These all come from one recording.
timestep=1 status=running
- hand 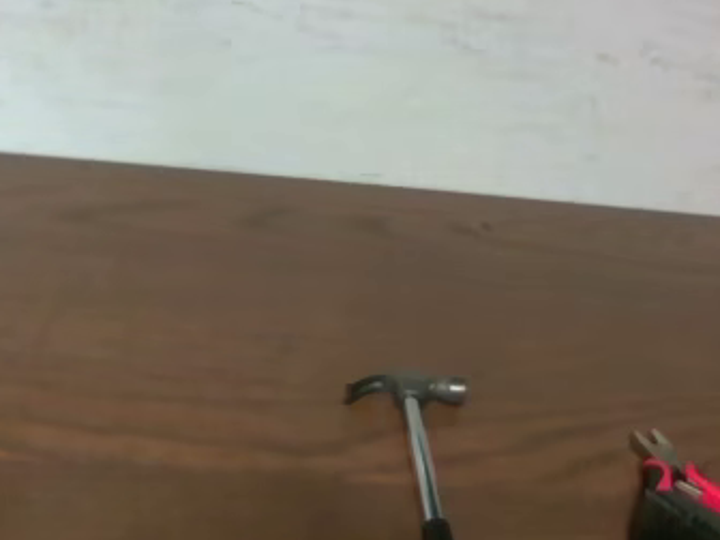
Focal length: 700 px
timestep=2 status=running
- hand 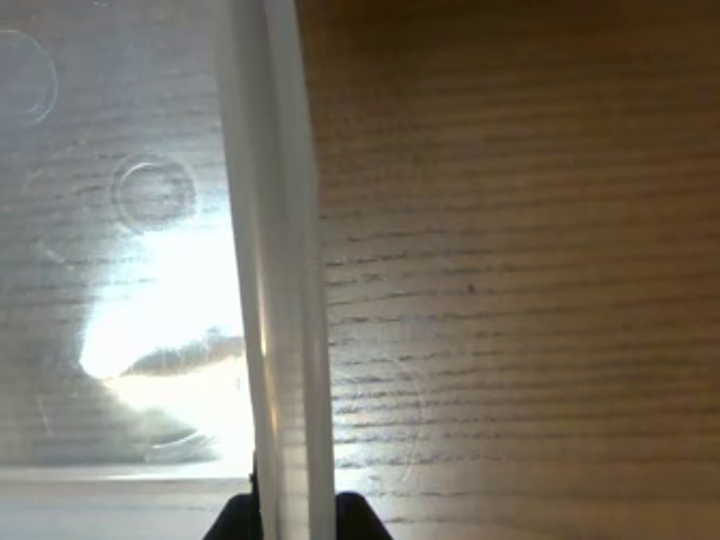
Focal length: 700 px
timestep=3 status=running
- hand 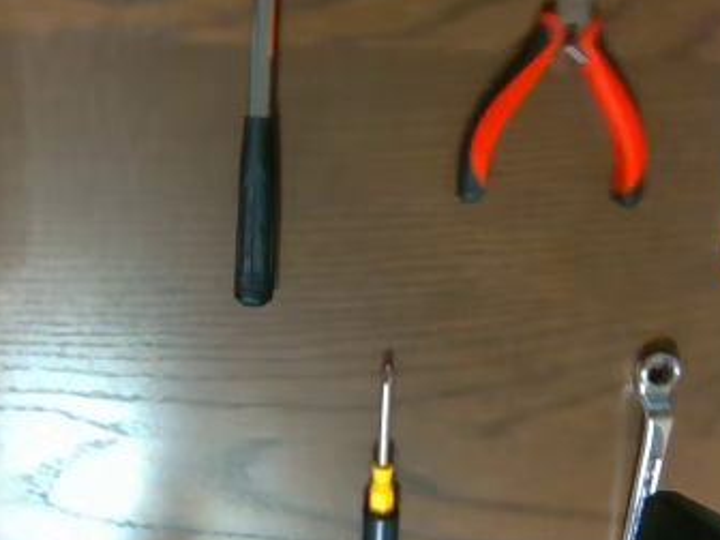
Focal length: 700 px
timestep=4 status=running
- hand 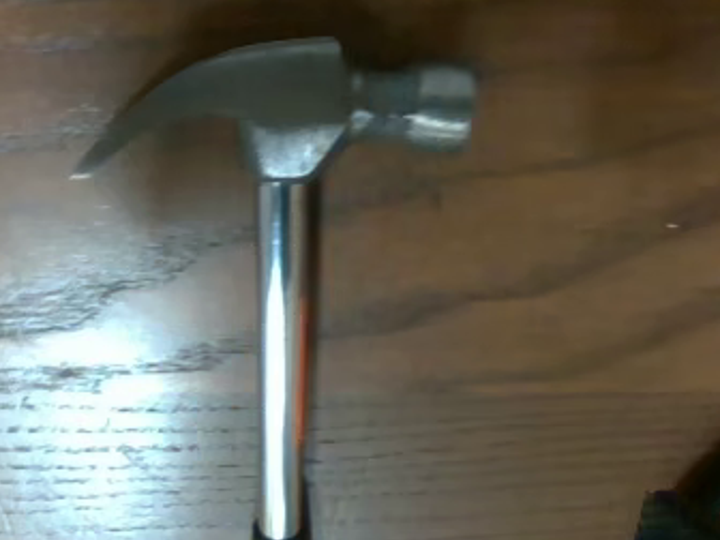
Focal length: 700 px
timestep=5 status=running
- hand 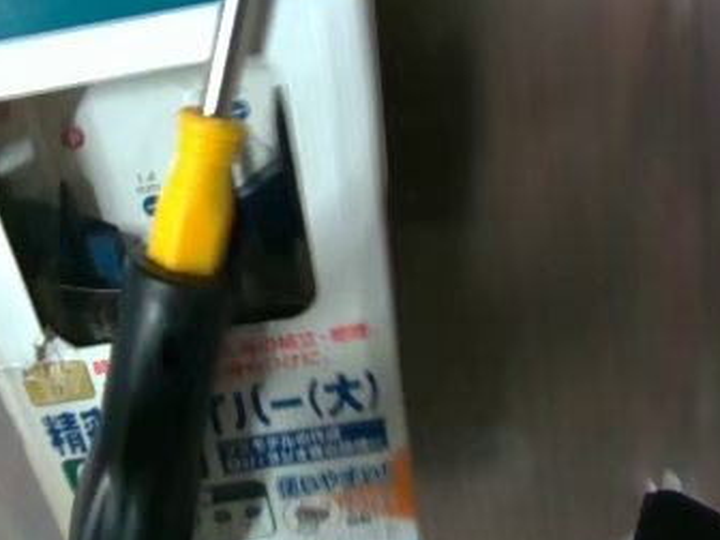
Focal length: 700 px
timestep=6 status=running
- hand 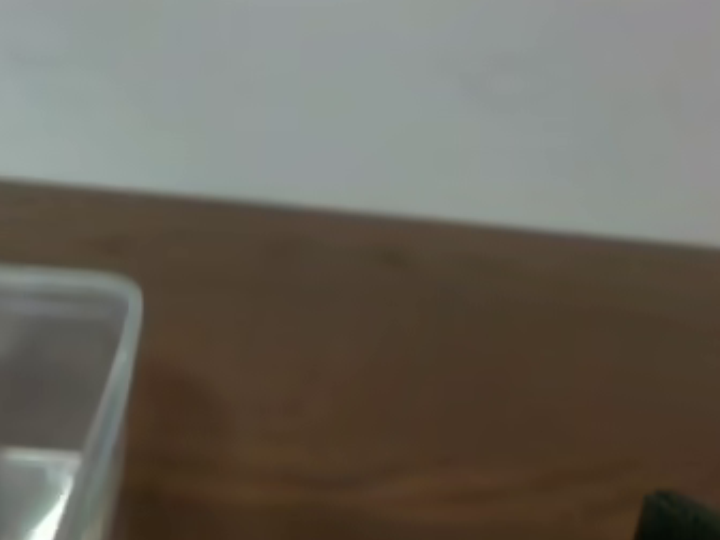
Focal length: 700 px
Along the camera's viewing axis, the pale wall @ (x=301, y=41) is 550 mm out.
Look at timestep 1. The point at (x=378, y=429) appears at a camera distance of 358 mm.
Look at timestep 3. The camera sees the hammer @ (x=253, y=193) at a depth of 294 mm.
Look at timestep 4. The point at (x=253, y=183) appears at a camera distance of 131 mm.
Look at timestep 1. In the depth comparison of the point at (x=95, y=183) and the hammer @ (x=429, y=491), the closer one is the hammer @ (x=429, y=491).
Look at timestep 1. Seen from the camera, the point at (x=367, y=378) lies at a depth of 386 mm.
